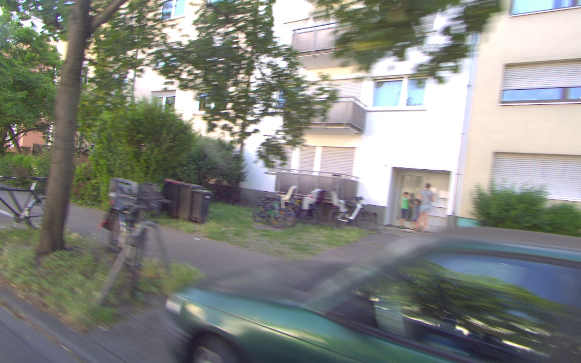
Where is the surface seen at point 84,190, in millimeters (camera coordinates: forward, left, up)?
(10298, 6612, -294)

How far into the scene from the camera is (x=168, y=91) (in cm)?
589

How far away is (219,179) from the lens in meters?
13.7

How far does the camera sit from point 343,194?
1185cm

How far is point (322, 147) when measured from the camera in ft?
45.7

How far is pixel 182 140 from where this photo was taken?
9032mm

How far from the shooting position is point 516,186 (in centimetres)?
1036

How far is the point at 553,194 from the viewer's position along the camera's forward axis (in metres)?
9.88

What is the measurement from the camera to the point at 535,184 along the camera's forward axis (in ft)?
33.2

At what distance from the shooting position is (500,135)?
1050 centimetres

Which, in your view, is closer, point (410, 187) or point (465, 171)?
point (465, 171)

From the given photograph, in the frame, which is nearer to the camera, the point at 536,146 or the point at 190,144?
the point at 190,144

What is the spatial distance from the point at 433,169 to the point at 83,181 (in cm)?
1194

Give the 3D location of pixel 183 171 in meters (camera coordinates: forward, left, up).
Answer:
(12.85, 4.26, 0.39)

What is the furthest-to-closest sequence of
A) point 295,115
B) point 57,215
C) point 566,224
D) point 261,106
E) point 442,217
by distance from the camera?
point 442,217 → point 566,224 → point 295,115 → point 261,106 → point 57,215

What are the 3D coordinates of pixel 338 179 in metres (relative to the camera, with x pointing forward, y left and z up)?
(11.84, -1.77, 0.08)

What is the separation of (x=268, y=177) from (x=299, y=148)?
8.51 meters

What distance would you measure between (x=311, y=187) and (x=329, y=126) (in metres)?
3.10

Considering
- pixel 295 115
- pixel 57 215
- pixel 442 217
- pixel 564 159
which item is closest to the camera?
pixel 57 215

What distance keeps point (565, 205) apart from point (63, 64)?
40.4 feet

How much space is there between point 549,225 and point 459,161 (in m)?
3.05

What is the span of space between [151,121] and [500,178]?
1076 centimetres

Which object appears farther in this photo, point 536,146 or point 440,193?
point 440,193
